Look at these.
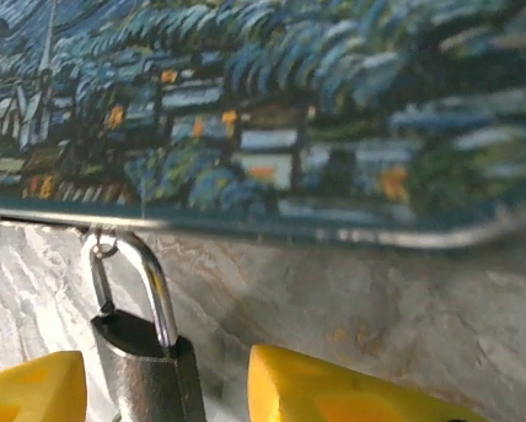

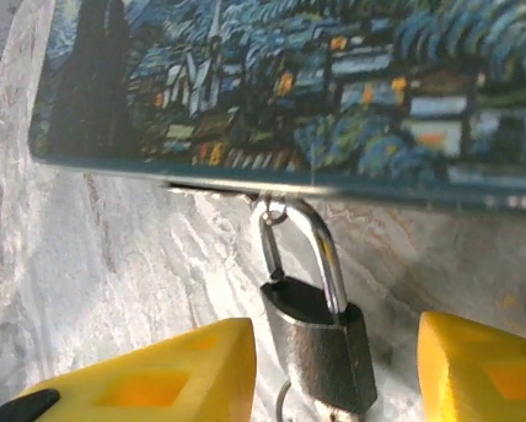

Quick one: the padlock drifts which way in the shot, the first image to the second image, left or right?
Right.

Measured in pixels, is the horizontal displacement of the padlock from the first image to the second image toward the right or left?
Right.

